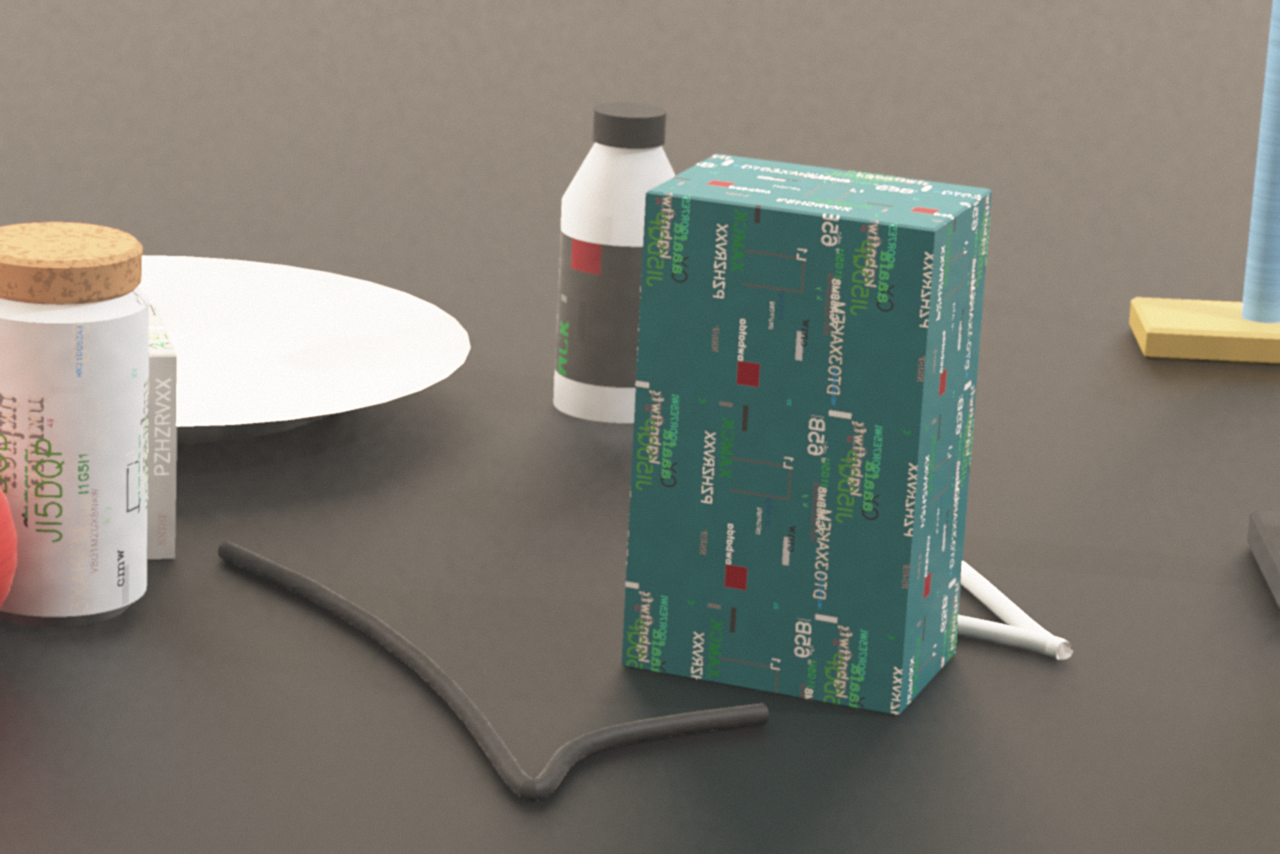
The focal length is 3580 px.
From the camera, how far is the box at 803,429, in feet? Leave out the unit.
3.8
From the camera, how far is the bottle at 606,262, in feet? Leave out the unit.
4.8
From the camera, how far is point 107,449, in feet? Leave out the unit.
3.9
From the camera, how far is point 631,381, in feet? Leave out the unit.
4.8
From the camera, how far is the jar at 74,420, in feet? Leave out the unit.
3.9
